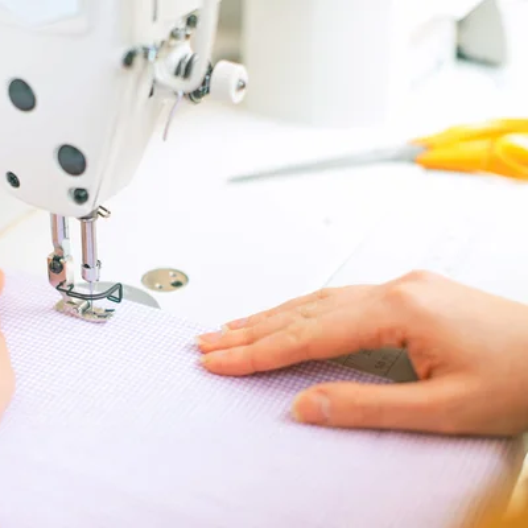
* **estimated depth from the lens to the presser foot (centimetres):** 65.4
